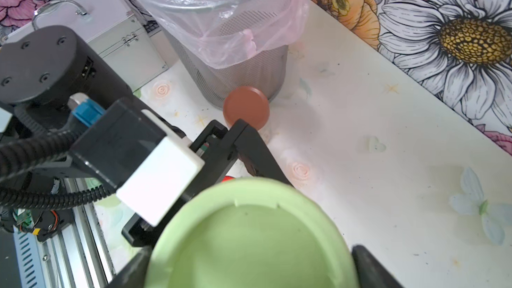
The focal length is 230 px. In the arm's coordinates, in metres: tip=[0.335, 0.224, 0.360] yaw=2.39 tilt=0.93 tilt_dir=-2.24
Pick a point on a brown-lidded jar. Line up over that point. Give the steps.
Brown-lidded jar: pixel (245, 107)
Where the gripper would land: (253, 256)
Offset right in the picture ≈ -0.041 m
Offset up in the picture ≈ 0.208 m
Picture right, in the arm's axes = (cos(yaw), sin(yaw)) = (cos(2.39), sin(2.39)) = (-0.731, 0.683)
Picture up, in the arm's axes = (-sin(yaw), cos(yaw)) = (-0.683, -0.731)
Move = offset right × picture right + offset up × picture up = -0.041 × (-0.731, 0.683) + 0.208 × (-0.683, -0.731) = (-0.112, -0.180) m
Goal = tip + move = (0.335, 0.224) + (-0.112, -0.180) = (0.223, 0.044) m
Distance to move = √((-0.112)² + (-0.180)²) = 0.212 m
Already lined up (within 0.02 m)? 0.212 ≥ 0.02, so no
